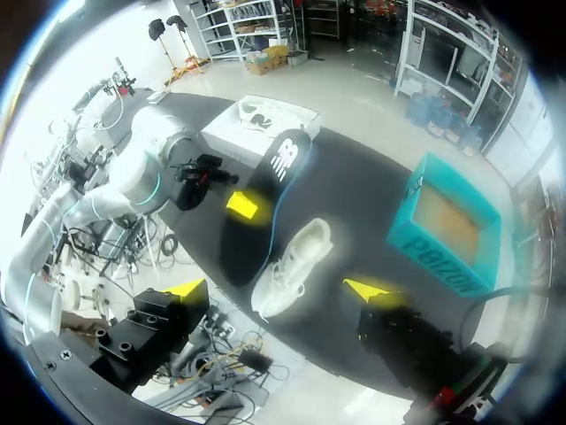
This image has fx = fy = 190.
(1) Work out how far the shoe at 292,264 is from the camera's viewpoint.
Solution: It's 15.0 in away.
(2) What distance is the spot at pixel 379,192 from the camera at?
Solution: Depth: 21.5 in.
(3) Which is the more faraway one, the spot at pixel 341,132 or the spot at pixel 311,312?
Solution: The spot at pixel 341,132 is farther.
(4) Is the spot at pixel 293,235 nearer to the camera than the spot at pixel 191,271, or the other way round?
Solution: It's the spot at pixel 293,235.
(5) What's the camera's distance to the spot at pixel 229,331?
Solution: About 38.8 in from the camera.
